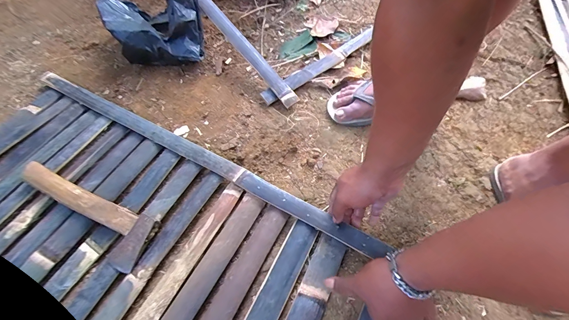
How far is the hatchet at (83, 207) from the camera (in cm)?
48.7
